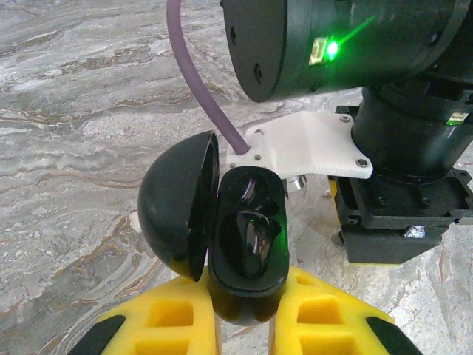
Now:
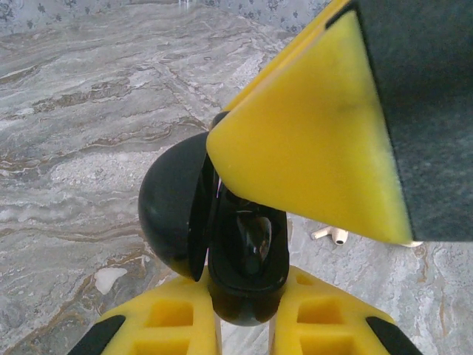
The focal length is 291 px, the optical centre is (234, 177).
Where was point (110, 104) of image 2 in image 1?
[133, 69]
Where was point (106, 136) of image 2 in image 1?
[132, 98]
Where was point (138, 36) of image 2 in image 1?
[156, 6]
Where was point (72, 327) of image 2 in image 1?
[112, 257]
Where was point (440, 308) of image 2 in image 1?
[439, 259]
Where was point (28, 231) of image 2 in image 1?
[66, 177]
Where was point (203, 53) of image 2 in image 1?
[220, 25]
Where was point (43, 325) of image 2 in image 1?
[87, 254]
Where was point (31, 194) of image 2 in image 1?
[66, 145]
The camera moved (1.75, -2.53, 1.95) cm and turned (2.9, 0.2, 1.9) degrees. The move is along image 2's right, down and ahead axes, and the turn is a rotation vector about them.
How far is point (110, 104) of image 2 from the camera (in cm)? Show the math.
Same point in image 1: (133, 69)
Lens distortion: small
Corrected for the turn = (133, 69) rotated by (-2.9, -0.2, -1.9) degrees = (130, 89)
Shift in x = 130 - 110 = 20 px
Pixels from centre = 130 - 234 = -104 px
Depth = (focal length * move right - pixels from centre * move ahead) / shift = (291 * 1.75 - (-104) * 1.95) / 20 = (509.25 - (-202.8)) / 20 = 712.05 / 20 = 35.6 cm
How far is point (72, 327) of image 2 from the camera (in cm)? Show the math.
Same point in image 1: (112, 257)
Lens distortion: small
Corrected for the turn = (112, 257) rotated by (-2.9, -0.2, -1.9) degrees = (112, 277)
Shift in y = 277 - 327 = -50 px
Pixels from centre = 277 - 177 = 100 px
Depth = (focal length * move down - pixels from centre * move ahead) / shift = (291 * (-2.53) - 100 * 1.95) / (-50) = (-736.23 - 195) / (-50) = -931.23 / (-50) = 18.6 cm
